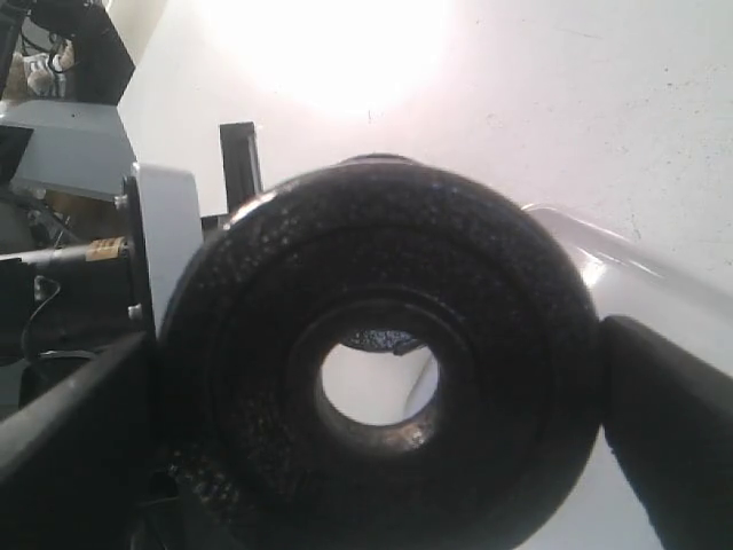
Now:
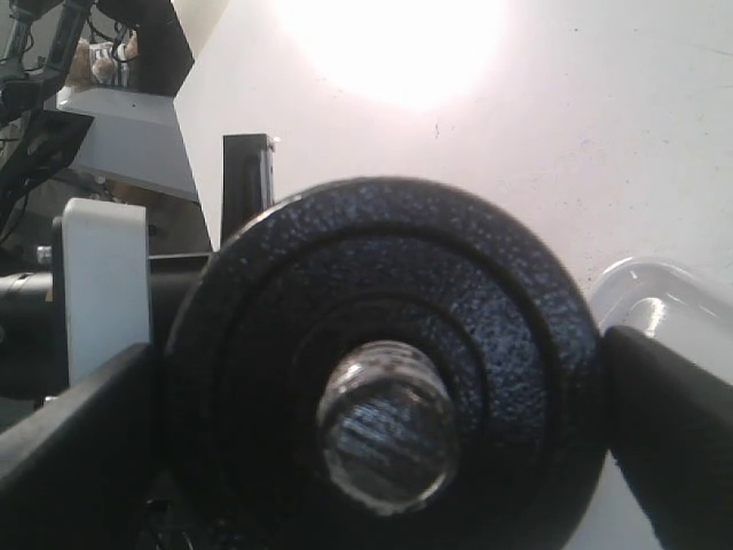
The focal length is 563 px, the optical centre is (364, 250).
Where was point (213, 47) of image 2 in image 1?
[152, 52]
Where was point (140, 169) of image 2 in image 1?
[83, 177]
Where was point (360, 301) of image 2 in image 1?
moved
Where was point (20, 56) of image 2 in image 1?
out of view
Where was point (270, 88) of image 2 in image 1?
[214, 88]
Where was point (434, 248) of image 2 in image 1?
moved
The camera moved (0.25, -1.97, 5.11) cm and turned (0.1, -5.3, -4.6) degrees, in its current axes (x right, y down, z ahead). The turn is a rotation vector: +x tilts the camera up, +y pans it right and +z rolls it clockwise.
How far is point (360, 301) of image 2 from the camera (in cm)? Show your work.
In image 1: it moved, so can't triangulate
Depth by eye ≈ 9.7 cm
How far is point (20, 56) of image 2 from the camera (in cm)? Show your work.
In image 1: out of view, so can't triangulate
Depth by eye ≈ 76.1 cm
